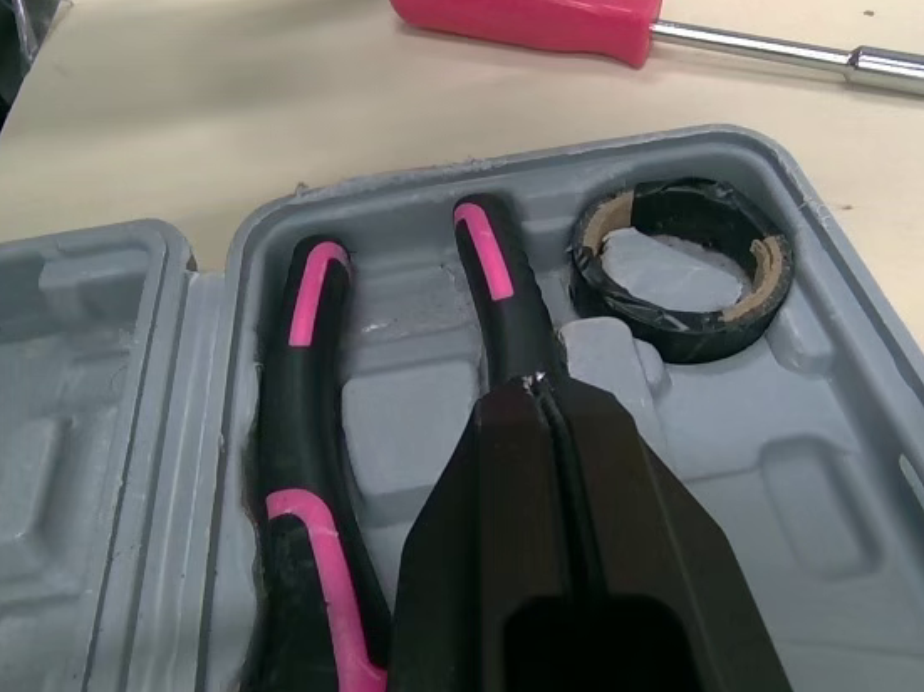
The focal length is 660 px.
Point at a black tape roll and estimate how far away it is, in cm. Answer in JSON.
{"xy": [708, 213], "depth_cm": 14.6}
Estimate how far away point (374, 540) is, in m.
0.120
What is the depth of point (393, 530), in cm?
12.1
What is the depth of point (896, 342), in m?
0.118
